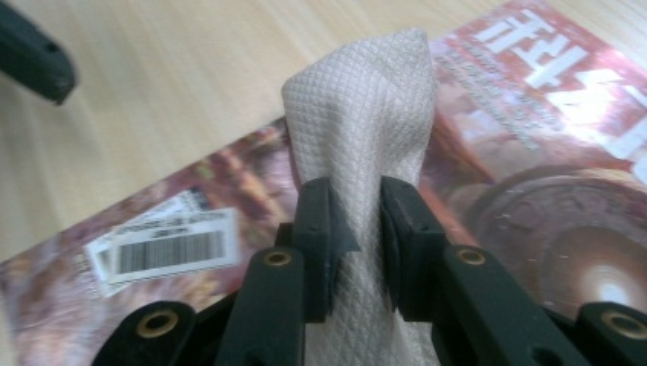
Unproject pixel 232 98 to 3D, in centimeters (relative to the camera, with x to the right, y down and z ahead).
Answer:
(-3.9, -3.6, 14.2)

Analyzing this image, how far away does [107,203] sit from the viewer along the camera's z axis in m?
0.12

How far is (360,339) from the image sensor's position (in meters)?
0.07

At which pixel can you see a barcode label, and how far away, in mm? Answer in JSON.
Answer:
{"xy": [164, 249], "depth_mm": 106}

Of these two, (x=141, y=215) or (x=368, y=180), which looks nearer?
(x=368, y=180)

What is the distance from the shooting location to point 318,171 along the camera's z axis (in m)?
0.09

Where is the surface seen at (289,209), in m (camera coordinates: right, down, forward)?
(-0.012, 0.009, 0.115)

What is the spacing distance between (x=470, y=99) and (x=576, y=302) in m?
0.09

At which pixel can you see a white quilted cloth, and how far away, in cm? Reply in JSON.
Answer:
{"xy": [359, 124], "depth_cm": 8.6}

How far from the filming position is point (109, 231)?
0.353 ft

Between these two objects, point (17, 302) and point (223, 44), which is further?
point (223, 44)

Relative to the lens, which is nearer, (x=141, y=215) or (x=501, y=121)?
(x=141, y=215)

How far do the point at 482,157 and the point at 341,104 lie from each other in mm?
72

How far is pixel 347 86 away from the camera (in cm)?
9.0

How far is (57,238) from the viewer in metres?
0.11

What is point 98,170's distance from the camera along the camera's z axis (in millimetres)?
124

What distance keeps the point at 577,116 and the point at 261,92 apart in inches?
5.38

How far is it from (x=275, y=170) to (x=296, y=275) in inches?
2.59

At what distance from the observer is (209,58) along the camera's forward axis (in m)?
0.15
